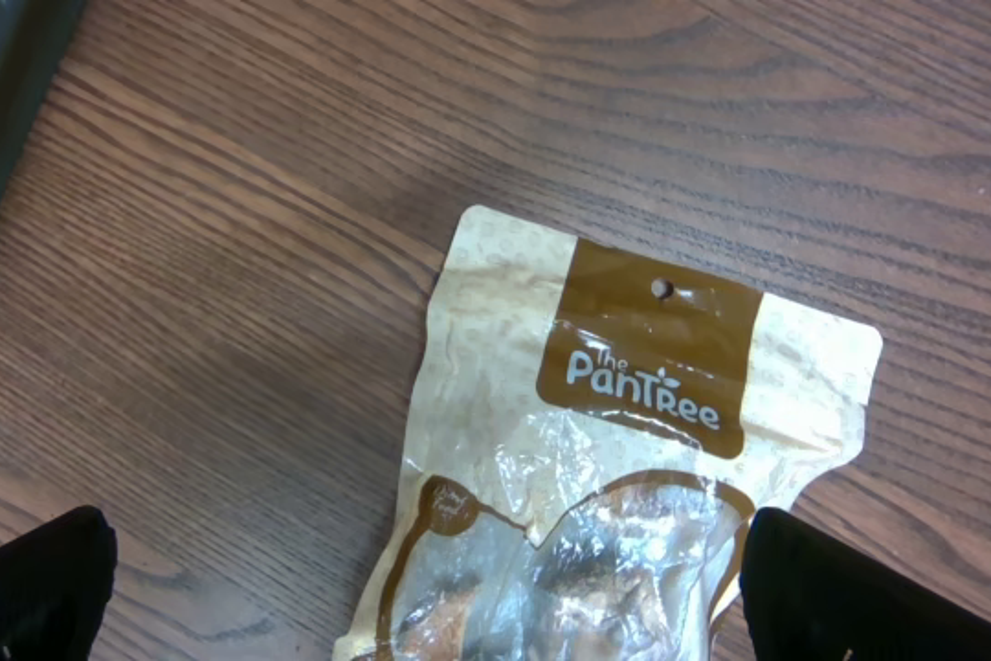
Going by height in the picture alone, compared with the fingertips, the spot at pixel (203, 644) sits lower.
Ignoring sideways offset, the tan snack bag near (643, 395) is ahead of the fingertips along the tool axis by 0.10 m.
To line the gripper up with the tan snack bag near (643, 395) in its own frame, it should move 0.08 m right and 0.03 m down.
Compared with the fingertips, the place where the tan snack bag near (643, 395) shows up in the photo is higher.
